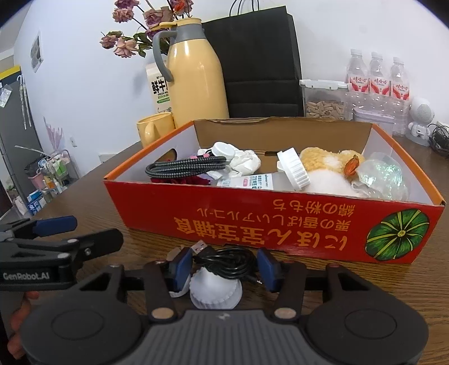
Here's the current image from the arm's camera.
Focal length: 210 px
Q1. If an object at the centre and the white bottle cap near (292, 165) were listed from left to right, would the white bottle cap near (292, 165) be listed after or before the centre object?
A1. after

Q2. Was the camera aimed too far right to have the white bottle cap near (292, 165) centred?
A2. no

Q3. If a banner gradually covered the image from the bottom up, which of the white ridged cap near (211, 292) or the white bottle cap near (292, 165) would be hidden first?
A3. the white ridged cap

